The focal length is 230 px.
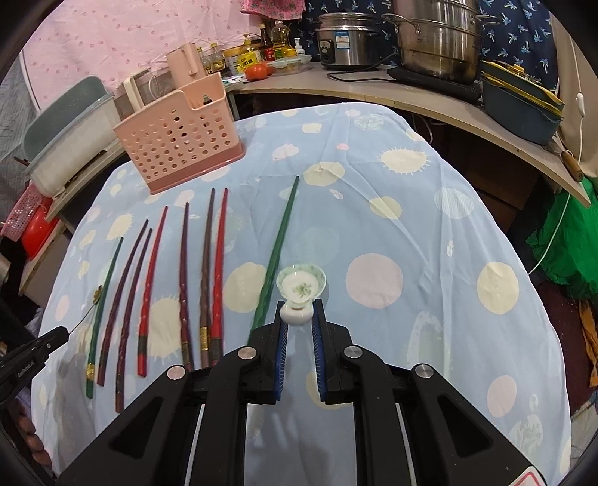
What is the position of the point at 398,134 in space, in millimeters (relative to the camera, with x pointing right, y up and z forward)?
(154, 183, 306)

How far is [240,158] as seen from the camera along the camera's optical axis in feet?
1.124

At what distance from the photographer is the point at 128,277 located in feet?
0.749

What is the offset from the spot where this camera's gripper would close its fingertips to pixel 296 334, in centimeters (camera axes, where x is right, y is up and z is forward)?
(-0.4, -2.4, 3.3)

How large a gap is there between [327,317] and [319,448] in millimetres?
97

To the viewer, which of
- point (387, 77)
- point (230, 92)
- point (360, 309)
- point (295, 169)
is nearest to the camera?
point (360, 309)

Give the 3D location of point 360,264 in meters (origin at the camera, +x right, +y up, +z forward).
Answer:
(0.050, -0.011, 0.189)

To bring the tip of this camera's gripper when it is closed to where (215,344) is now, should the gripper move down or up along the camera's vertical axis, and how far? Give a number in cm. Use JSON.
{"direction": "down", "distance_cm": 3.6}

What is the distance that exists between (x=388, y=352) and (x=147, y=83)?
1085mm

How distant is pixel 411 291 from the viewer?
16.4 cm

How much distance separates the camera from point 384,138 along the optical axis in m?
0.306

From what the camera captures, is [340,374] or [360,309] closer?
[340,374]

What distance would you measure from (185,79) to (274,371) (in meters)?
1.076

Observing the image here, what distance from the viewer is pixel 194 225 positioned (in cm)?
26.1

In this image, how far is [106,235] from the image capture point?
0.299 m

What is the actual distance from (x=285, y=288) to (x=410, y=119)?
49.9cm

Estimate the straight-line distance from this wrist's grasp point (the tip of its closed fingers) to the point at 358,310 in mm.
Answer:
56

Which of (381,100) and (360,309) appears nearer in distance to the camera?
(360,309)

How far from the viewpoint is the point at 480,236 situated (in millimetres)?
174

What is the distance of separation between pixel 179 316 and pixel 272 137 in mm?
319

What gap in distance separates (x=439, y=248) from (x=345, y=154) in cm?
18.4

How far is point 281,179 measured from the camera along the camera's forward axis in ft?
0.929

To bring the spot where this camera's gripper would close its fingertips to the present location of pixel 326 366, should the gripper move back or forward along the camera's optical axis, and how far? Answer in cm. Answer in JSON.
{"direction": "back", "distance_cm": 5.8}

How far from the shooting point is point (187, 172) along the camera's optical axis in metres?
0.334

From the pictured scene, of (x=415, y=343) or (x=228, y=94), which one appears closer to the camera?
(x=415, y=343)

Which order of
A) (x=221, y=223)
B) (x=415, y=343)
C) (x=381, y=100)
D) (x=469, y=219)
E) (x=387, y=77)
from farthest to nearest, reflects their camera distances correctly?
1. (x=387, y=77)
2. (x=381, y=100)
3. (x=221, y=223)
4. (x=469, y=219)
5. (x=415, y=343)

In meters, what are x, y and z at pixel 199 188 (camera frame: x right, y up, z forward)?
(-0.151, 0.095, 0.314)
